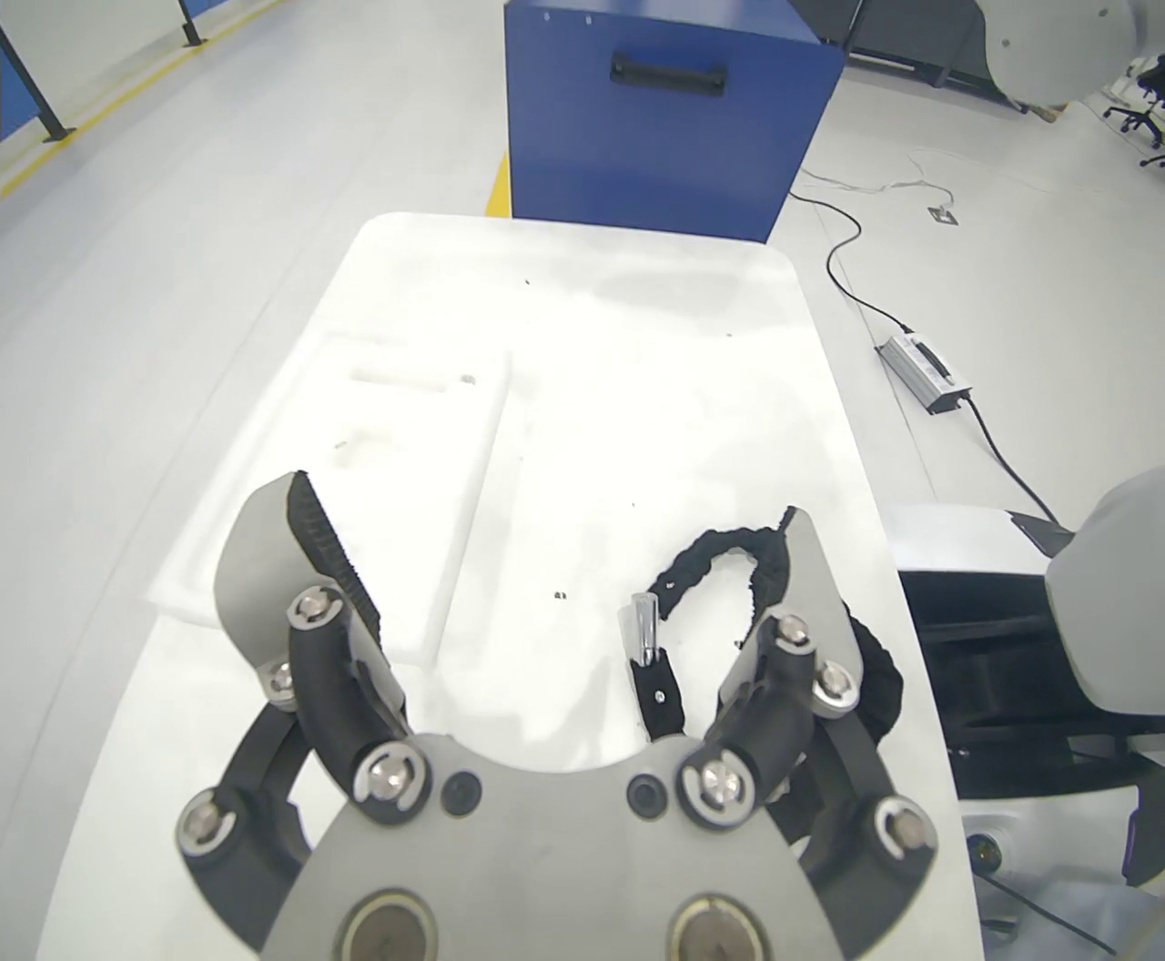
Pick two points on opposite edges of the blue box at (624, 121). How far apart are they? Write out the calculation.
Real span ~ 40.0 cm
Edge pixels: (509, 121), (818, 121)
Span in the image = 818 - 509 = 309 px
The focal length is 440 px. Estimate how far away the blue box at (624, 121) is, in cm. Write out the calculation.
Distance from the camera = focal length * real span / span in the image = 440 * 40.0 / 309 = 57.0 cm
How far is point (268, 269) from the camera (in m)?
1.462
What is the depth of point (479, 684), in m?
0.309
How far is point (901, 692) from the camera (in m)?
0.288
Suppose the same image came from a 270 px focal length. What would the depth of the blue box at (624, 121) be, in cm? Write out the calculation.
Distance from the camera = focal length * real span / span in the image = 270 * 40.0 / 309 = 35.0 cm
